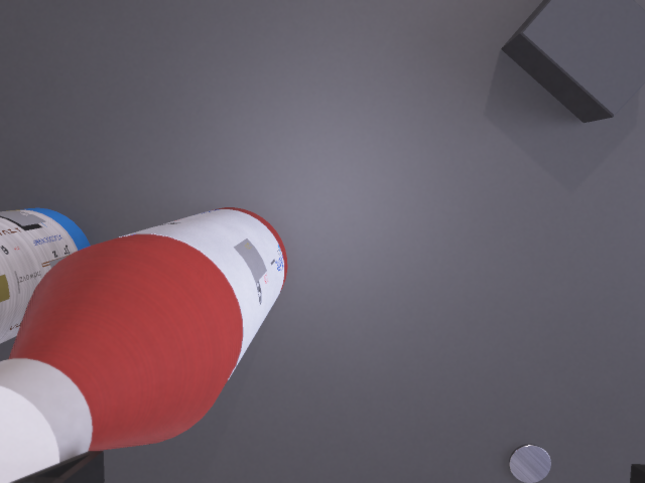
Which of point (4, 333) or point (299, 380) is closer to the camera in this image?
point (4, 333)

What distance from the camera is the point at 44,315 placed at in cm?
13.7

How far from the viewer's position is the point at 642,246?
0.296 meters

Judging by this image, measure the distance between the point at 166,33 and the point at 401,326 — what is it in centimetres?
21.5

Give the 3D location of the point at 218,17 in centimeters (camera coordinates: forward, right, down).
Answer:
(29.2, -5.8, -12.5)

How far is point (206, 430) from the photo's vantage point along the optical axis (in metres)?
0.327

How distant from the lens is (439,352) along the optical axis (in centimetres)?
31.1

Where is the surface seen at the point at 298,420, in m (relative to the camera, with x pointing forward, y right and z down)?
(0.322, -0.015, 0.110)

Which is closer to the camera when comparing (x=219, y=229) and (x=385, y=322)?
(x=219, y=229)

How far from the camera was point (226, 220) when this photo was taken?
249mm

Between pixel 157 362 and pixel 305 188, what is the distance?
0.178 meters

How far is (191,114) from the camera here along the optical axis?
0.986 feet

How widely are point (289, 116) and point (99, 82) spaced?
0.112 m

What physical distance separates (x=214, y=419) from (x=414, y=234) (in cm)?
16.8

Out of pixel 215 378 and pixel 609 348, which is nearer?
pixel 215 378

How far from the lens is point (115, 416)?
12.9 centimetres

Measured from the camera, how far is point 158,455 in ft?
1.087
